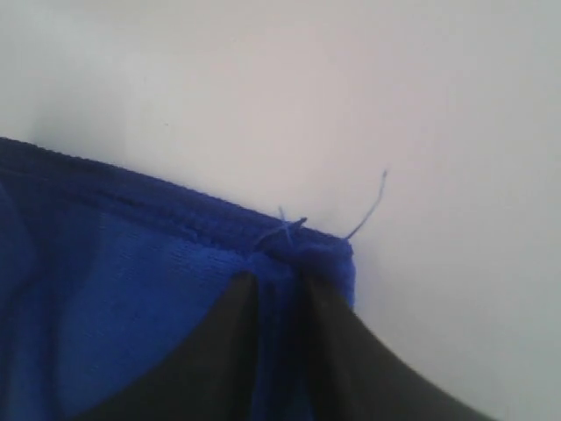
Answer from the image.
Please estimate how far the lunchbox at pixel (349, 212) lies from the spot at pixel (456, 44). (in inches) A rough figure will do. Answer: Not in view.
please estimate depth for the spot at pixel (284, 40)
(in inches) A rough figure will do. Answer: About 6 inches.
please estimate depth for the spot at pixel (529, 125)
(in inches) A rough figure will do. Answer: About 4 inches.
